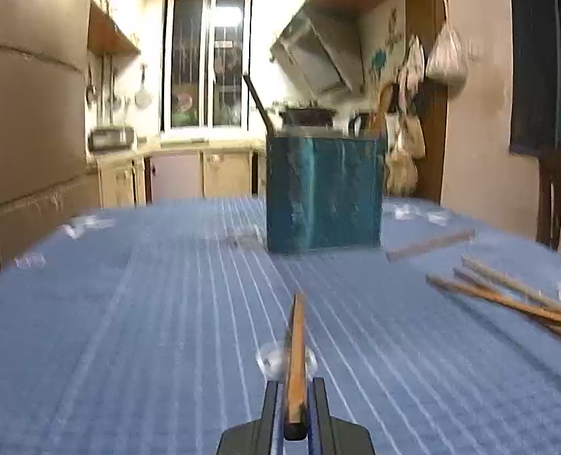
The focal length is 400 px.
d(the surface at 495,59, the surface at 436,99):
0.37 m.
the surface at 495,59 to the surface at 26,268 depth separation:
1.03 m.
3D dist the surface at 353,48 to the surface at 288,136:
2.11 m.
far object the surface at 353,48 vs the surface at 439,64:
The surface at 353,48.
